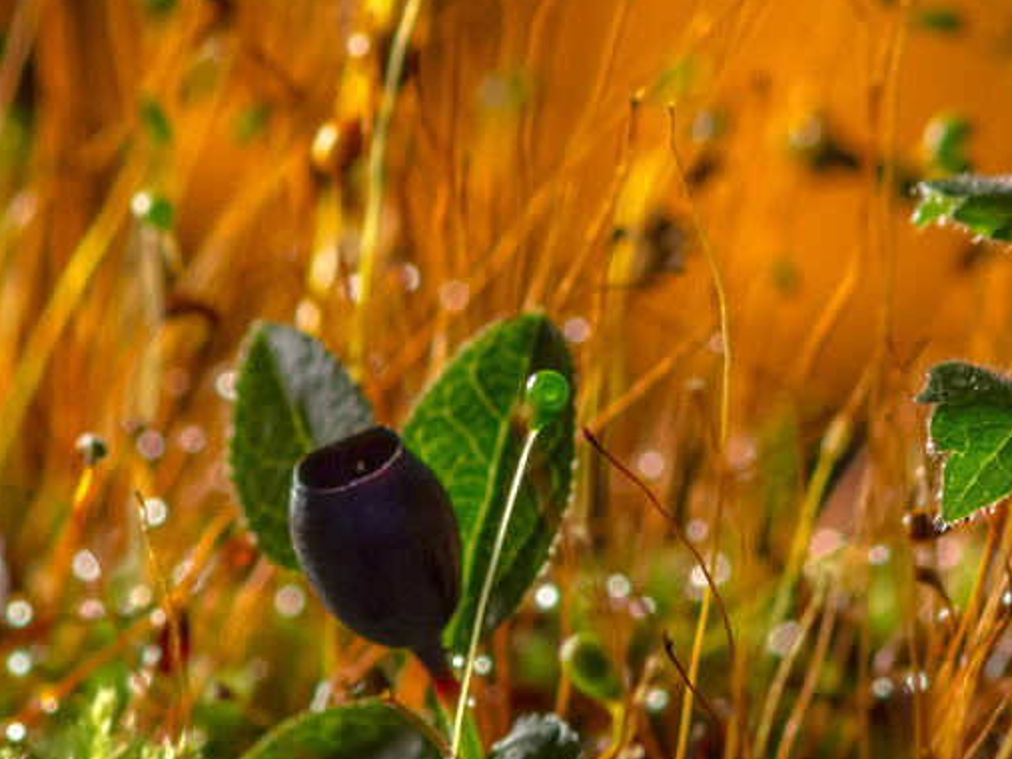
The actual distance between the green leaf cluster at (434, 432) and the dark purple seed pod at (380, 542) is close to 0.5in.
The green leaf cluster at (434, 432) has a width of 0.5in.
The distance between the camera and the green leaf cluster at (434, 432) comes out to 3.7in.
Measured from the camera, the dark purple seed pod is 3.3in away.
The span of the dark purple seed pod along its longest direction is 0.4in.
